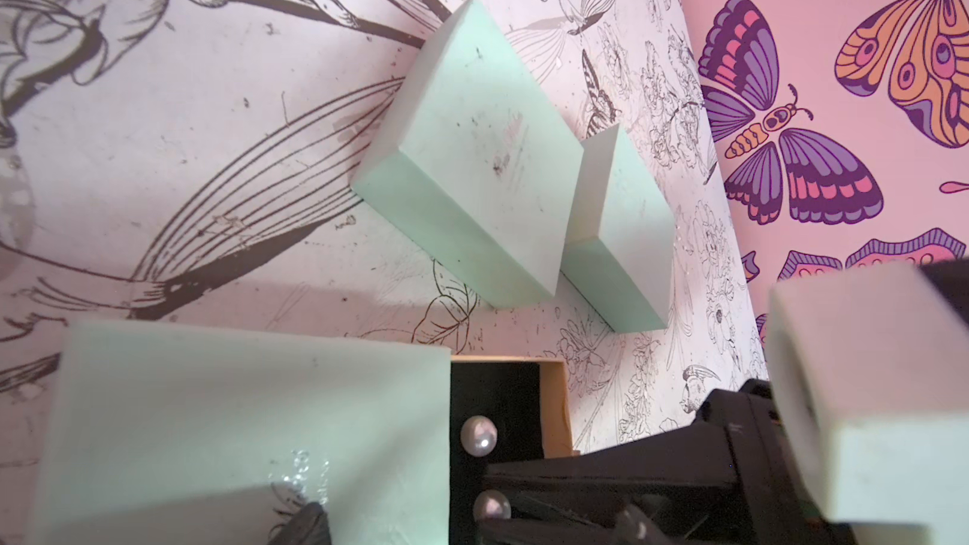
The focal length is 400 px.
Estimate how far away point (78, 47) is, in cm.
10.6
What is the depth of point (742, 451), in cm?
12.4
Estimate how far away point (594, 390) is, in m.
0.258
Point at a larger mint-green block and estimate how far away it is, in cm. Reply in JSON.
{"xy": [466, 173], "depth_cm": 15.1}
